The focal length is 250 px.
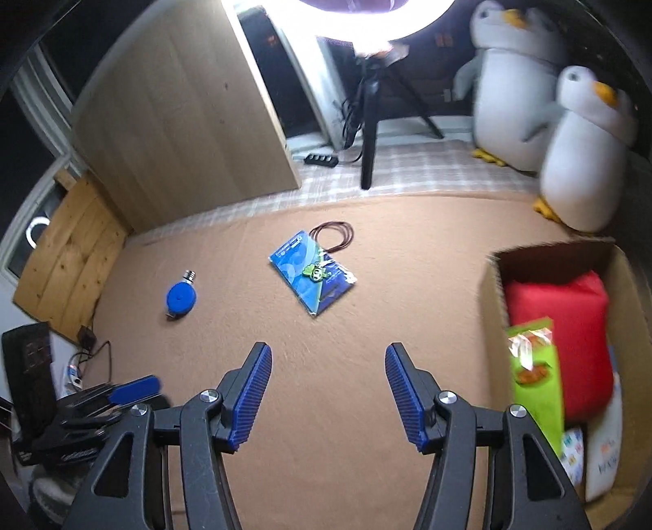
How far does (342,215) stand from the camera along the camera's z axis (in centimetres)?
32.3

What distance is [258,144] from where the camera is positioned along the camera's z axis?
337 mm

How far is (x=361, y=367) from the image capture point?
219mm

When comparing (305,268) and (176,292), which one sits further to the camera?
(176,292)

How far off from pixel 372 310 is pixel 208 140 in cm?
37.2

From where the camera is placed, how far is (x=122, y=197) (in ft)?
1.55

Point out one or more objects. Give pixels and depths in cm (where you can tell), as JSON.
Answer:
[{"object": "blue packet", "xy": [312, 272], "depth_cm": 28.1}, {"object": "green tube", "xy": [536, 383]}, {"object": "red pouch", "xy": [558, 326]}, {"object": "power strip", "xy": [322, 159], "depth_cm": 40.2}, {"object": "wooden panel", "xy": [183, 122], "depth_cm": 31.2}, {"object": "tripod", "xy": [369, 122], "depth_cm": 28.6}]

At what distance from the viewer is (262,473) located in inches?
7.43

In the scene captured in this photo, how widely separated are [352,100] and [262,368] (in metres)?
0.39

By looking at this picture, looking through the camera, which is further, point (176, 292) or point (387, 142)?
point (387, 142)

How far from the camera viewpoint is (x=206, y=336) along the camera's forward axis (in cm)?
29.5

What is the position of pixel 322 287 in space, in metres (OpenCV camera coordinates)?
(-0.005, 0.005, 0.269)

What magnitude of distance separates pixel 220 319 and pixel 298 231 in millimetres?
156

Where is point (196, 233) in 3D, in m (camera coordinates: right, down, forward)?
(-0.250, -0.094, 0.431)

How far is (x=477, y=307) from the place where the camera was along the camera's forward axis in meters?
0.21

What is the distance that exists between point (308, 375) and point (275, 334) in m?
0.06

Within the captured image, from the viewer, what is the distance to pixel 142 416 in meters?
0.06

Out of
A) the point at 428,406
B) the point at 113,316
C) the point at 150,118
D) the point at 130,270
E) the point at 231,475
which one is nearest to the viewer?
the point at 428,406
